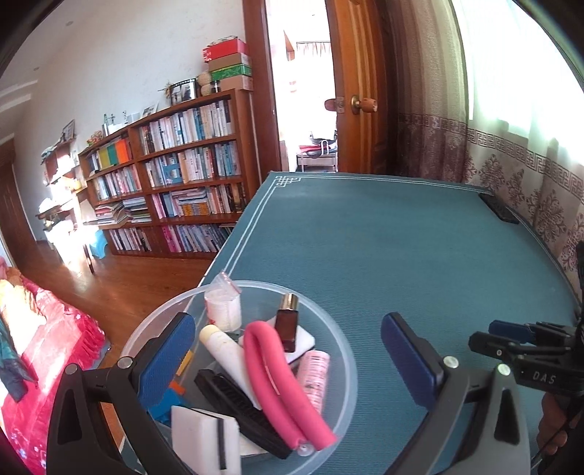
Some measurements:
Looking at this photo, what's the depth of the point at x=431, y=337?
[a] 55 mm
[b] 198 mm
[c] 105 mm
[b]
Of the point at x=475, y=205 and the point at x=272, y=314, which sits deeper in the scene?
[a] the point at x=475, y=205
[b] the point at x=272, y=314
[a]
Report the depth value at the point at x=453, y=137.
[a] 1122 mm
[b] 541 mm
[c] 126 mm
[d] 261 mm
[b]
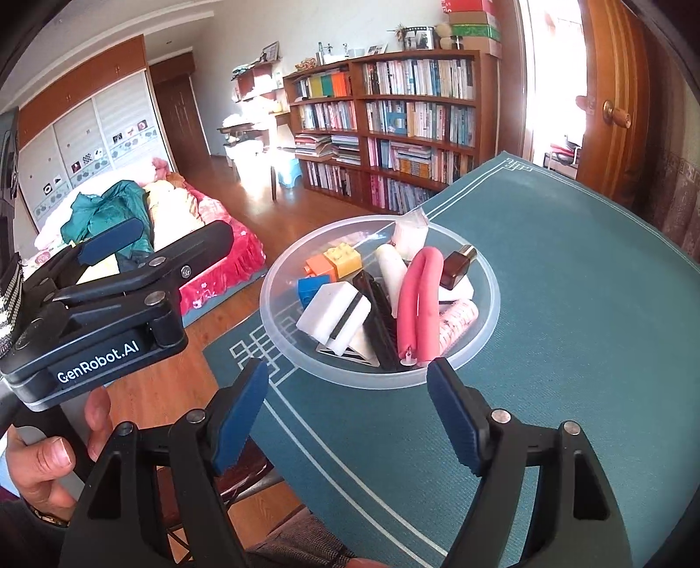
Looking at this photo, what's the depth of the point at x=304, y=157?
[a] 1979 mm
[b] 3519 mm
[a]
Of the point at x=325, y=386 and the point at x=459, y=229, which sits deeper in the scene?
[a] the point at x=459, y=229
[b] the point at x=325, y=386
[a]
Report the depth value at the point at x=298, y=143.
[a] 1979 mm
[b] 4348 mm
[a]
